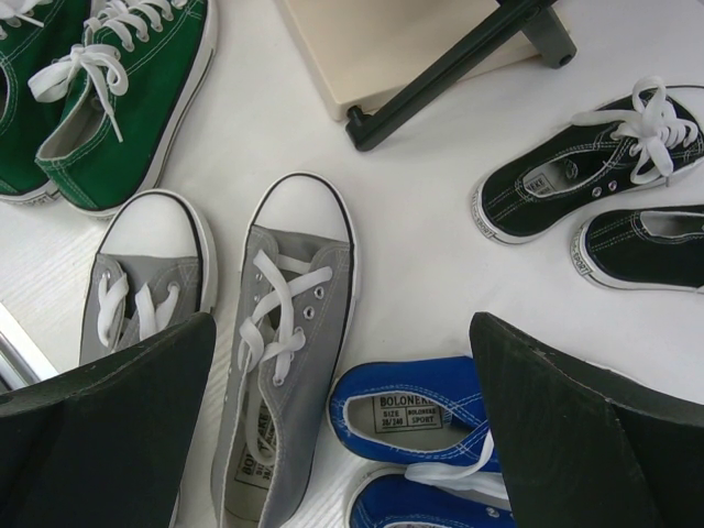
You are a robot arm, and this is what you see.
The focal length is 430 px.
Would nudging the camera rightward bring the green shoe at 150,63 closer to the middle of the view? No.
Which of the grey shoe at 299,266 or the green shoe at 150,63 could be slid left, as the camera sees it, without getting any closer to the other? The green shoe.
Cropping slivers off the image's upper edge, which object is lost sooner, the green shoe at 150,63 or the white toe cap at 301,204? The green shoe.
